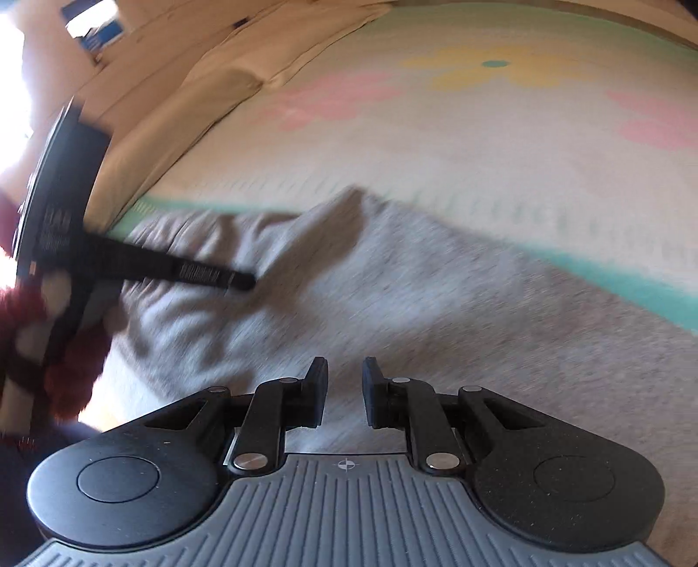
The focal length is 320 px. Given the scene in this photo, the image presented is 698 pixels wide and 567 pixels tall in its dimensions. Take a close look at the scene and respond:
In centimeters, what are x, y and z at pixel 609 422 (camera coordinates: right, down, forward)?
(14.5, 6.9, 12.8)

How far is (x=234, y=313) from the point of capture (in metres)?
0.259

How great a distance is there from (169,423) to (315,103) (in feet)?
1.937

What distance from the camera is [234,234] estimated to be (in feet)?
1.020

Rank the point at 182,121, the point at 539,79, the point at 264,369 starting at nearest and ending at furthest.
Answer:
the point at 264,369, the point at 539,79, the point at 182,121

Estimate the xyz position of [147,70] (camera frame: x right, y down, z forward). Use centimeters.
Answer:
(-59.4, -68.2, 68.2)

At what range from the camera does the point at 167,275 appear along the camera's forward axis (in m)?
0.185

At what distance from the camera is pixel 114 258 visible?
147mm

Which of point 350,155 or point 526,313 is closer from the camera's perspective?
point 526,313

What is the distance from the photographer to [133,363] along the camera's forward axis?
282 millimetres

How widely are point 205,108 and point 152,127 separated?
0.139 meters

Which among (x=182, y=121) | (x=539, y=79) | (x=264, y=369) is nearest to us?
(x=264, y=369)

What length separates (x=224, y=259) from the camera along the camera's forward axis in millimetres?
298

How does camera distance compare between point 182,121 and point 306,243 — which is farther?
point 182,121

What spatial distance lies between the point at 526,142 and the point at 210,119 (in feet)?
2.205

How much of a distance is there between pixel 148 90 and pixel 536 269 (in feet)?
3.495

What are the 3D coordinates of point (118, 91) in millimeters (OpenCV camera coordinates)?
(-648, -587, 636)

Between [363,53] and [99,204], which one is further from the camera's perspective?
[363,53]

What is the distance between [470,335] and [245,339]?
0.162 m

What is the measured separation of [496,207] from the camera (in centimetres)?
26.8

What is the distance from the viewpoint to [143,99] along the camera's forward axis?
712mm

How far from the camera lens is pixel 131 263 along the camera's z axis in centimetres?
15.7

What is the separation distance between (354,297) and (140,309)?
0.755 ft
